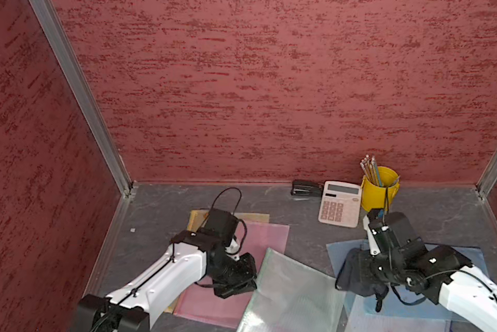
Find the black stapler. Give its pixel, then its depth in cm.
(301, 189), 120.4 cm
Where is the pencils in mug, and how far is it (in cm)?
(369, 166), 105.6 cm
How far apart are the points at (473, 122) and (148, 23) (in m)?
0.897
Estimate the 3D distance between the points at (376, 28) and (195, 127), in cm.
55.3
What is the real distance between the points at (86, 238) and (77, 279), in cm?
11.8
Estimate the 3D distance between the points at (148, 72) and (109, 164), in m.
0.347
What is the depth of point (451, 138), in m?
1.117
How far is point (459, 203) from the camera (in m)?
1.190
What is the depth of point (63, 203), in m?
0.935
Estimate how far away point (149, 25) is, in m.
0.870
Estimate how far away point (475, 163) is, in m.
1.203
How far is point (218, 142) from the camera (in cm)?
112.8
